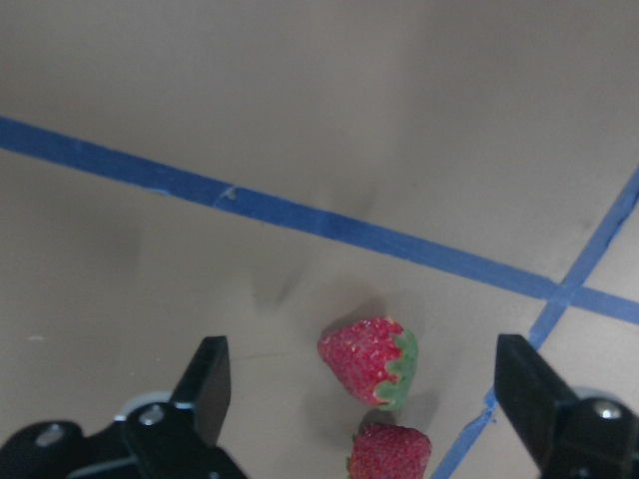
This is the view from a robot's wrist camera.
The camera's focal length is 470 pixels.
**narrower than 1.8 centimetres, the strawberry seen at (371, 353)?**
no

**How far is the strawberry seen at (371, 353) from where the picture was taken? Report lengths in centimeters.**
16.0

